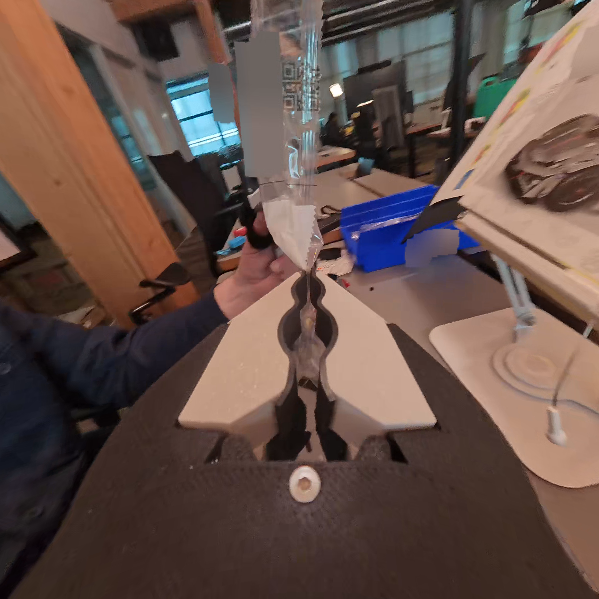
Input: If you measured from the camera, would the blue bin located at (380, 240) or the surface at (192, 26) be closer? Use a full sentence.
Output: Between the blue bin located at (380, 240) and the surface at (192, 26), the one closer to the camera is the blue bin located at (380, 240).
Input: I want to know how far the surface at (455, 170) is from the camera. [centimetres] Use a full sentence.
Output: The distance from the camera to the surface at (455, 170) is 43.1 centimeters.
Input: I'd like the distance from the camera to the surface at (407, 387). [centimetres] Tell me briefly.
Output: The depth at the surface at (407, 387) is 7.2 centimeters.
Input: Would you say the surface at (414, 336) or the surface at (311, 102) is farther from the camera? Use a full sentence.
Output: Comparing the surface at (414, 336) with the surface at (311, 102), the object at greater depth is the surface at (414, 336).
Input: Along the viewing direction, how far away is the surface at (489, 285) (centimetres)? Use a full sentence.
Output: From the viewpoint of this photo, the surface at (489, 285) is 46.6 centimeters away.
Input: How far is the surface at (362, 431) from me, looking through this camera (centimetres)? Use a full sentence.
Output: The range from the camera to the surface at (362, 431) is 6.7 centimeters.
